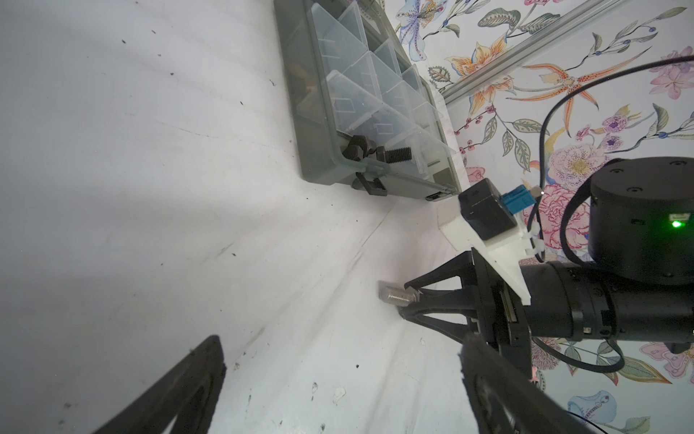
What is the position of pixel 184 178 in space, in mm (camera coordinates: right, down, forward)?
(-94, -18, 142)

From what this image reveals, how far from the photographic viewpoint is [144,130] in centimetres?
13.4

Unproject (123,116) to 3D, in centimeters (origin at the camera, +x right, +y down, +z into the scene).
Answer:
(-11.7, -4.7, 12.9)

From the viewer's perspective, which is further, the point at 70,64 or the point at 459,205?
the point at 459,205

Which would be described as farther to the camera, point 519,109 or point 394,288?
point 519,109

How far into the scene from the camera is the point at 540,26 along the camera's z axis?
0.615m

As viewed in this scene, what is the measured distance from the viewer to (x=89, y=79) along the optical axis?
0.123 m

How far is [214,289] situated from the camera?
5.42 inches

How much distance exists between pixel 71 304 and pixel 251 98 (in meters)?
0.159

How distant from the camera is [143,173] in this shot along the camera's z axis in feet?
0.422

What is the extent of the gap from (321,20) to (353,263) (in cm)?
20.5

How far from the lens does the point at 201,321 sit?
129 mm

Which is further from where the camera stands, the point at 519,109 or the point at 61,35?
the point at 519,109

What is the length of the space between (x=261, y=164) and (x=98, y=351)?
0.420ft

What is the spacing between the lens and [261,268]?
0.161 metres

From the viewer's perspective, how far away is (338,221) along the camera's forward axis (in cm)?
23.1

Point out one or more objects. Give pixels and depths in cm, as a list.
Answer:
- bolt (395, 297): 24.6 cm

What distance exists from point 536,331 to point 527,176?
58.8cm
